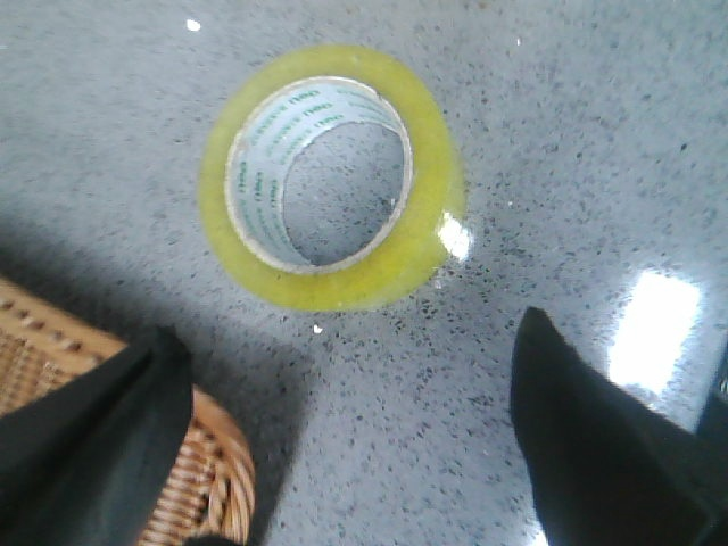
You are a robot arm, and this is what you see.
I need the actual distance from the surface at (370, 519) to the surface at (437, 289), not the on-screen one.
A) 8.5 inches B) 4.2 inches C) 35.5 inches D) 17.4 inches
B)

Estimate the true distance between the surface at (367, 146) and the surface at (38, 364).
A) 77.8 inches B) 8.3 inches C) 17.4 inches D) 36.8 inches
B)

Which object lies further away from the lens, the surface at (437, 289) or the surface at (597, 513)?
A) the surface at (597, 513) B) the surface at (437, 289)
B)

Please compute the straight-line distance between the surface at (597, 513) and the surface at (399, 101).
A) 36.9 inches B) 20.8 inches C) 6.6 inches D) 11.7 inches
C)

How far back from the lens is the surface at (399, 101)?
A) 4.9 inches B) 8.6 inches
B)

